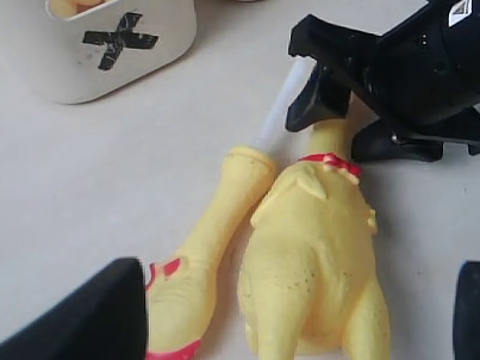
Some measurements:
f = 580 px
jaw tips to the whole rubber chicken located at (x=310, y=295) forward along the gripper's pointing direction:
0.17 m
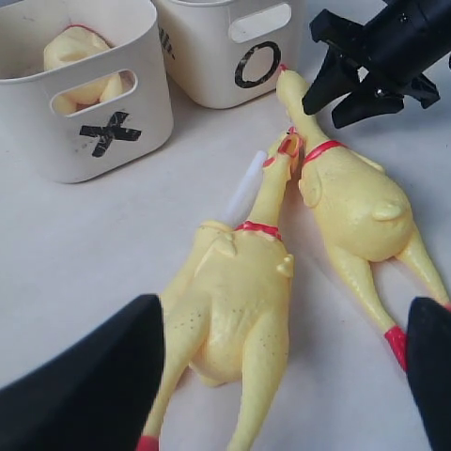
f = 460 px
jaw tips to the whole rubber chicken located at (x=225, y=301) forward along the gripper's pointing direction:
0.19 m
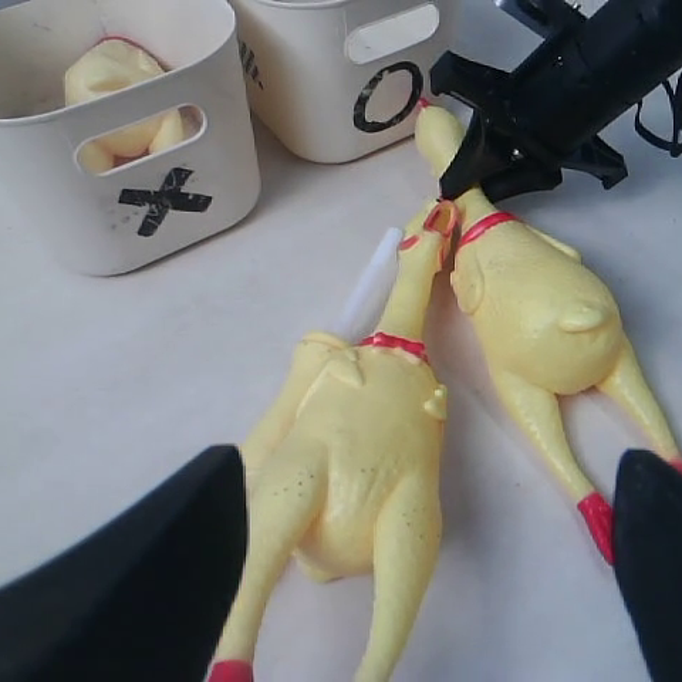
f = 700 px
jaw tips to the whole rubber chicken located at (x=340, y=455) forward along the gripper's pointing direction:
0.19 m
